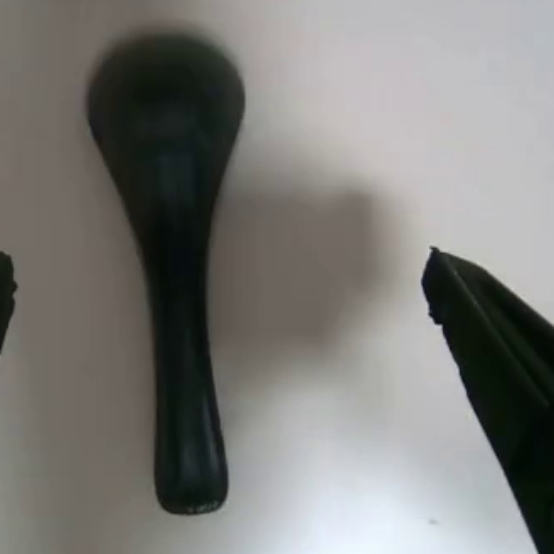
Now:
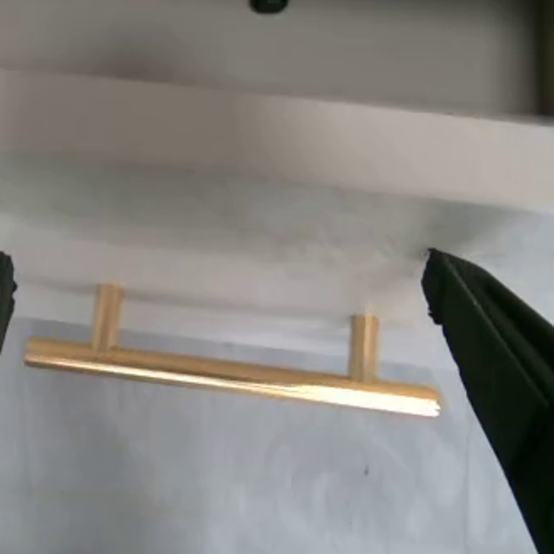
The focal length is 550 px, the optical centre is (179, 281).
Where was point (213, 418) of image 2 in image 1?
hidden
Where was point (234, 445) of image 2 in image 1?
hidden
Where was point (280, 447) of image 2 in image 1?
hidden
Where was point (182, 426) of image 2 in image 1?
hidden
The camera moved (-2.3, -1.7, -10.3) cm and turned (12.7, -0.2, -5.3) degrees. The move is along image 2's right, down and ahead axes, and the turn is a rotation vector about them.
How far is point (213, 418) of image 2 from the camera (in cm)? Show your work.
Same point in image 1: hidden, so can't triangulate
Estimated depth ≈ 65.2 cm
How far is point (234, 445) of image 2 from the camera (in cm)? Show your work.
Same point in image 1: hidden, so can't triangulate
Estimated depth ≈ 64.5 cm
